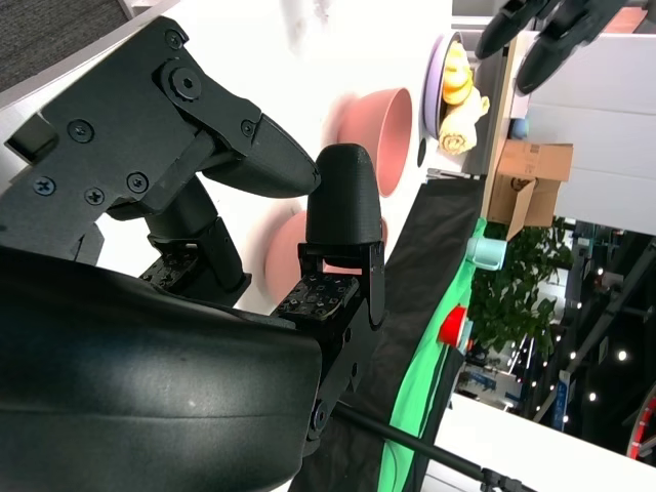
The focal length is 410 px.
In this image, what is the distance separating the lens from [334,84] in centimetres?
41.2

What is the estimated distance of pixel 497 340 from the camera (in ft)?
12.475

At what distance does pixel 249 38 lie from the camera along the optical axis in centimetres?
28.4

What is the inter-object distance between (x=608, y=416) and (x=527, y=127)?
14.113 feet

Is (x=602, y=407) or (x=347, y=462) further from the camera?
(x=602, y=407)

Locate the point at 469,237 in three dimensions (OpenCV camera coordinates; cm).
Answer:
(36.1, -3.0, 104.7)

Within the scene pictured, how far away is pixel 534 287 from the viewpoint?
3683mm

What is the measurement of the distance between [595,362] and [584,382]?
0.283 m

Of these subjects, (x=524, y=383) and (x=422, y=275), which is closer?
(x=422, y=275)

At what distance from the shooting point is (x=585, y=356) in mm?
4860

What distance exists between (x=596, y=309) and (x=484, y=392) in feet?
5.365

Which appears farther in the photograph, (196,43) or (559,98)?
(559,98)

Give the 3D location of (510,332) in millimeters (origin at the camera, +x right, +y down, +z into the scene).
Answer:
(1666, 775, 3720)

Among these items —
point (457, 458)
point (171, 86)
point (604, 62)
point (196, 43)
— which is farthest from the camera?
point (604, 62)

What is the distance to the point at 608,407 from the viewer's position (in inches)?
182.81

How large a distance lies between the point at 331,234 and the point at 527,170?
194.7 centimetres

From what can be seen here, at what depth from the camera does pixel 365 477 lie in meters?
0.791

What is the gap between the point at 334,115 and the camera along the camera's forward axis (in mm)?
423

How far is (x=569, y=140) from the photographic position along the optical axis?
78.87 inches

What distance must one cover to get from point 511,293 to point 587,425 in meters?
2.381

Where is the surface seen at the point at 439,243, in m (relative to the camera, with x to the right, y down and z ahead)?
(0.273, -0.014, 1.019)

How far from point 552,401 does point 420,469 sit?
444.6 cm

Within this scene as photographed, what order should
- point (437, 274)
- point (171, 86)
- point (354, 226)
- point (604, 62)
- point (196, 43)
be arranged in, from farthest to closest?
point (604, 62), point (437, 274), point (196, 43), point (354, 226), point (171, 86)
